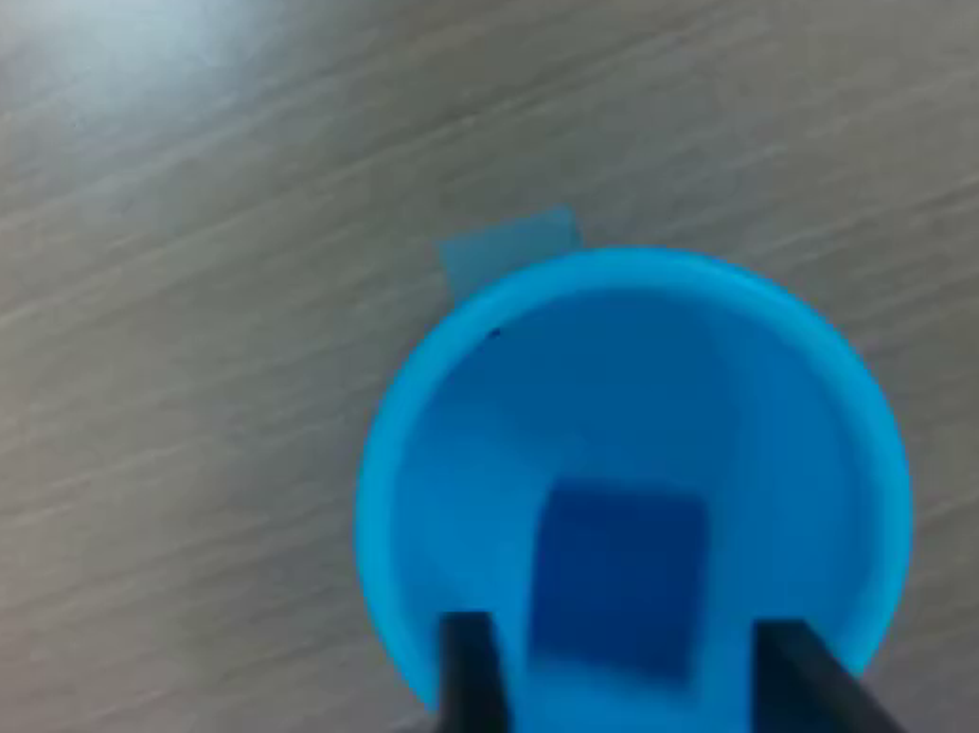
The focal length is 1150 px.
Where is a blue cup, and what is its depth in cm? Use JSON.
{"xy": [669, 372], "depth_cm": 27.4}
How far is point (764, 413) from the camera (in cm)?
25.8
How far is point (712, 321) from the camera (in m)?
0.266
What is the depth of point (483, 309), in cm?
20.5
